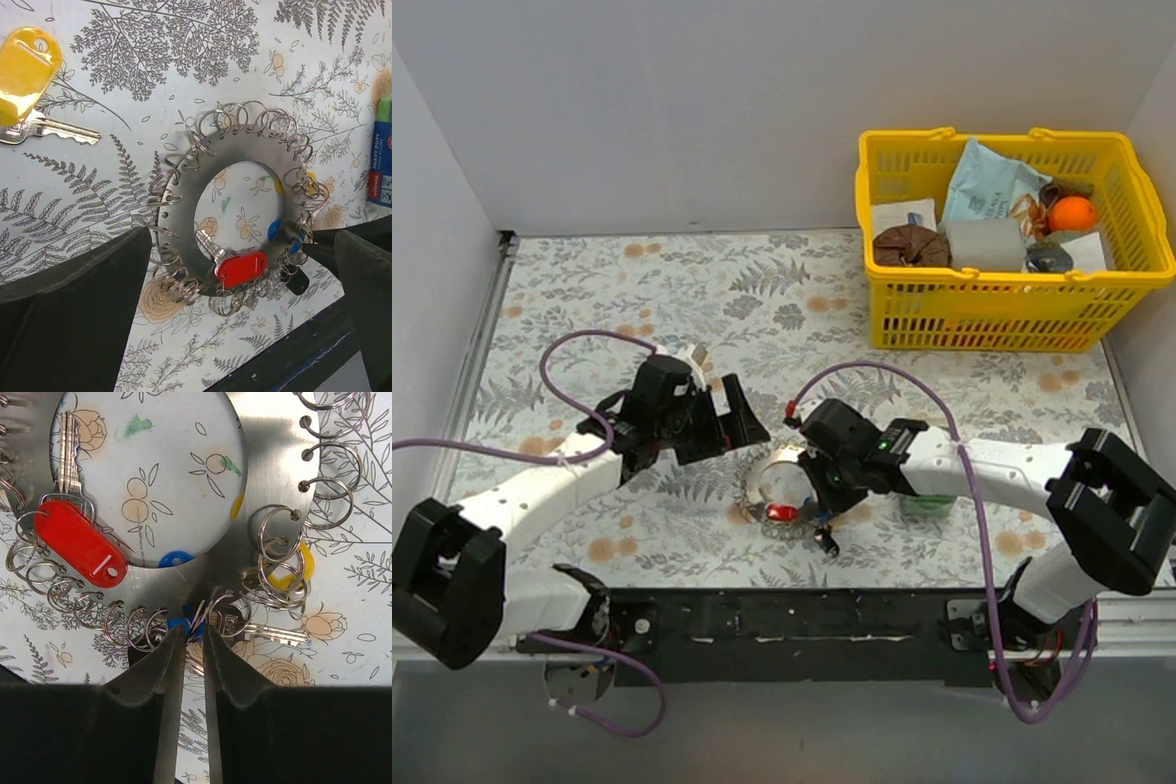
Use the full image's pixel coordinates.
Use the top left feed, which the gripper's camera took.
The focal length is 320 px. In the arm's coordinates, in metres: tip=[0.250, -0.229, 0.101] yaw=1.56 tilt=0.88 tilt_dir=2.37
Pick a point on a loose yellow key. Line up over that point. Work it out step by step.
Loose yellow key: pixel (20, 72)
Spot straight below the gripper: (163, 199)
Offset right in the image ≈ -0.067 m
Offset up in the image ≈ 0.074 m
Image right, in the arm's axes = (cos(yaw), sin(yaw)) = (cos(1.56), sin(1.56)) = (0.011, 1.000)
Image up, in the arm's axes = (-sin(yaw), cos(yaw)) = (-1.000, 0.011)
Move = offset right × image right + offset up × image up = -0.067 × (0.011, 1.000) + 0.074 × (-1.000, 0.011) = (-0.075, -0.066) m
New position = tip + move = (0.250, -0.229) + (-0.075, -0.066) = (0.175, -0.295) m
Length of the move = √((-0.075)² + (-0.066)²) = 0.100 m
Already lined up (within 0.02 m)? 0.100 ≥ 0.02, so no
